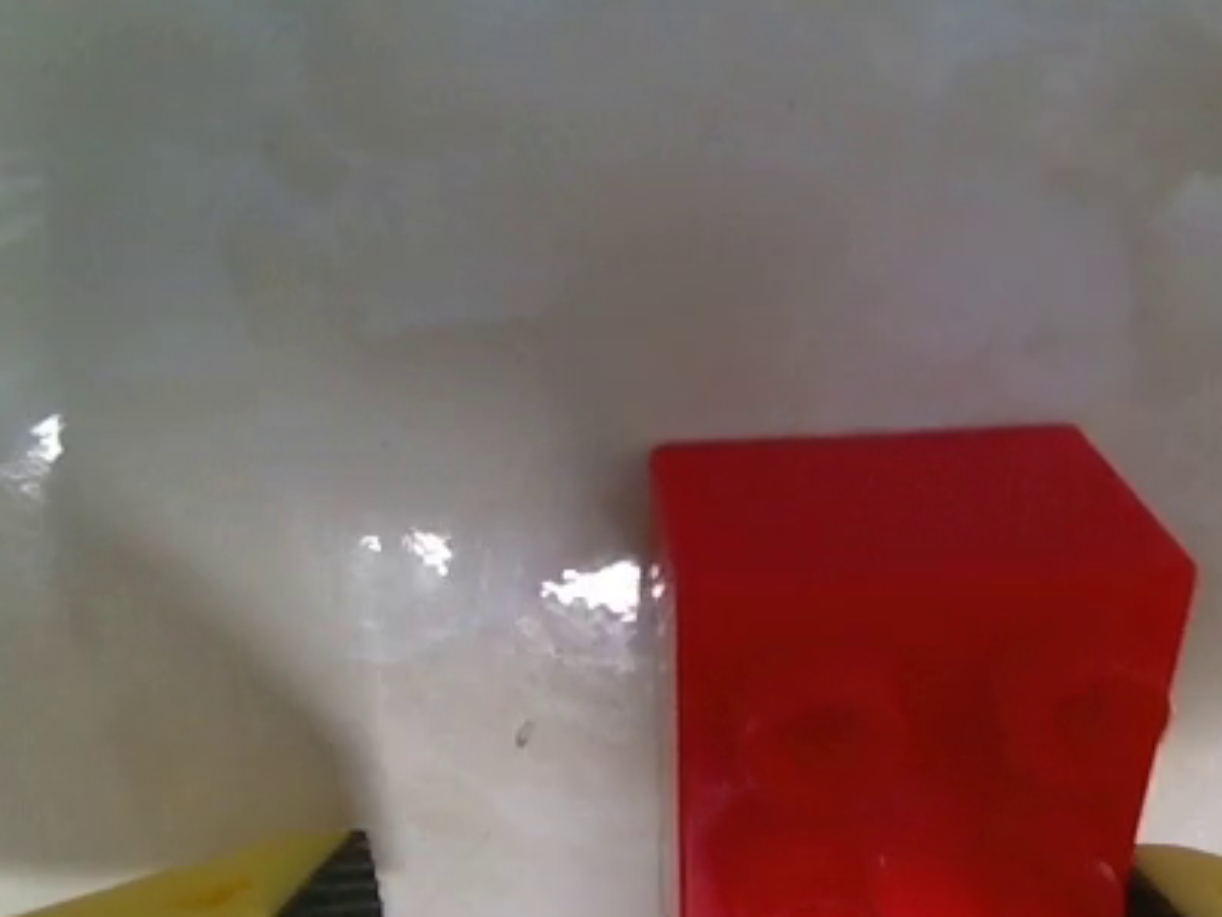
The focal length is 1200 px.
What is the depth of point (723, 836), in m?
0.075
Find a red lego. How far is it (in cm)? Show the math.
Position in the image: (924, 626)
Edges: (677, 817), (1140, 800)
Apparent size = √((1140 - 677)² + (817 - 800)²) = 463 px
True size ≈ 3.0 cm
Distance from the camera = focal length · true size / apparent size = 1200 · 3.0 / 463 = 7.8 cm
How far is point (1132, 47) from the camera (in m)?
0.077
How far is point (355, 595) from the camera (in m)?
0.087
